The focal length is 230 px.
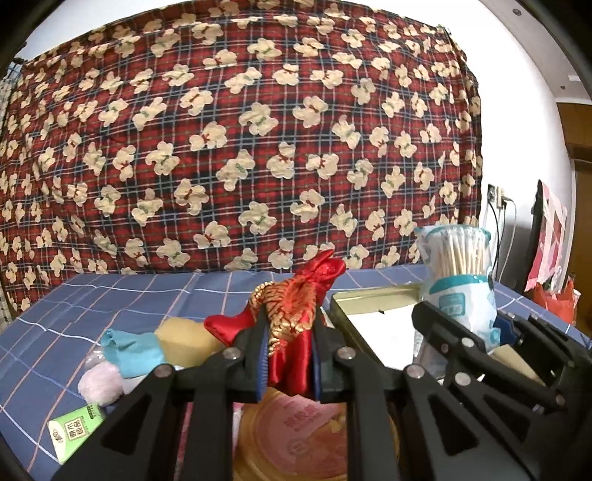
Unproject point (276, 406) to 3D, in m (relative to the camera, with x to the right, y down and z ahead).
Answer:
(-0.008, 0.102, 0.126)

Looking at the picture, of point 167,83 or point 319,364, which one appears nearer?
point 319,364

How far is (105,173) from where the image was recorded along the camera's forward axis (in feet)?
1.14

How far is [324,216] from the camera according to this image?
49.3 cm

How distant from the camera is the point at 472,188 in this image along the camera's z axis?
0.52 m

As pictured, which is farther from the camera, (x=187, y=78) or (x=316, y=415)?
(x=187, y=78)

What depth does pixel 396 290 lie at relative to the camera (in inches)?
12.91

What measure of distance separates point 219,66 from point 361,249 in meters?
0.56

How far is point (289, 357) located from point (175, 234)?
42.5cm

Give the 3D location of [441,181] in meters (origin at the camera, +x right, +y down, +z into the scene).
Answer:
(0.448, -0.213, 0.533)

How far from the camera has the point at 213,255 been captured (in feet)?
1.53

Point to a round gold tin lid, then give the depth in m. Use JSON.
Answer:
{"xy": [296, 437], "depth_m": 0.102}

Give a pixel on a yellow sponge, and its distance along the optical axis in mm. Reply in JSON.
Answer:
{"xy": [185, 339], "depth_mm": 186}

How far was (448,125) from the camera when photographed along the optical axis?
487mm

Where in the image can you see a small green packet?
(74, 433)

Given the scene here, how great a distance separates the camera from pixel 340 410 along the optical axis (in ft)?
0.40

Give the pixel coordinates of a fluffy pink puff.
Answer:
[98, 383]

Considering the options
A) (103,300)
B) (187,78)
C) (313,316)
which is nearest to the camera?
(313,316)

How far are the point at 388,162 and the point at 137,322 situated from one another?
618 mm

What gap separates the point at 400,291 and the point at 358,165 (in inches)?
11.54

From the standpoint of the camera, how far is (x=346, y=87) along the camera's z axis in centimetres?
39.3

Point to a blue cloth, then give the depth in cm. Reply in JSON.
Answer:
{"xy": [130, 350], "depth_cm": 13.0}
